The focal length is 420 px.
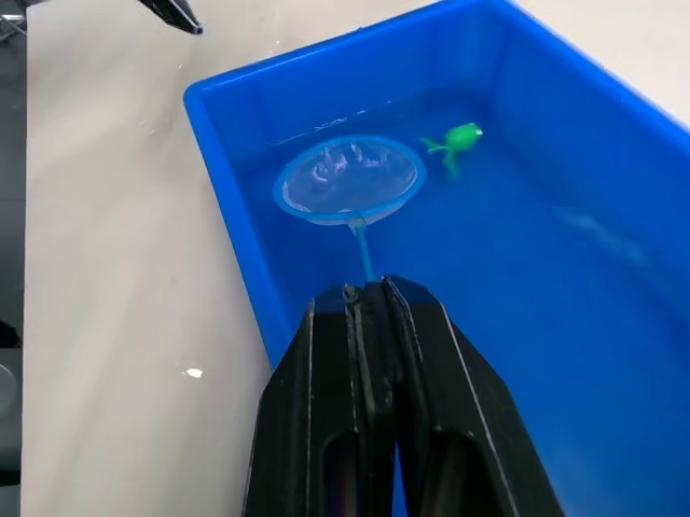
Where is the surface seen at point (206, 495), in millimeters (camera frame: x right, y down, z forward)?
(-61, 106, 185)

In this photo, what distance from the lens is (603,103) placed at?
0.642 ft

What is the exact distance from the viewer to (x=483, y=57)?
0.255 meters

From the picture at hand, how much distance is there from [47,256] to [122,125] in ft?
0.418

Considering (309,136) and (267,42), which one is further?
(267,42)

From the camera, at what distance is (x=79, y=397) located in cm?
21.9

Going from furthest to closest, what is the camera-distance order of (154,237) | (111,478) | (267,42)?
(267,42) > (154,237) > (111,478)

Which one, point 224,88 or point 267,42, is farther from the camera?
point 267,42

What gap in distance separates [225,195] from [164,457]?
12.6cm

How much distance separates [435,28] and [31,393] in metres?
0.304

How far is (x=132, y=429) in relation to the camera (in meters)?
0.206

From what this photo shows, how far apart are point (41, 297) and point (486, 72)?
307 mm

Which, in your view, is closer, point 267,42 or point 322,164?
point 322,164

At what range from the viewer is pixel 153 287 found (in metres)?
0.249

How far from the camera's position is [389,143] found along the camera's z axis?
0.213 metres

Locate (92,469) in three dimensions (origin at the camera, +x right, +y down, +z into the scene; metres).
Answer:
(-0.120, 0.102, 0.199)

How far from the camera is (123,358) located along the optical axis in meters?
0.227

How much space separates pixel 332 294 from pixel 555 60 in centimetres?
20.3

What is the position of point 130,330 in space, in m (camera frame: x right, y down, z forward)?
(-0.120, 0.042, 0.236)

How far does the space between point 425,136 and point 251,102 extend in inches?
4.25

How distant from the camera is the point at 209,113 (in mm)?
234

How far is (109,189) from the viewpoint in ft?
0.989

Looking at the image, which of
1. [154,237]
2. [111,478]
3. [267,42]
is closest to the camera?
[111,478]
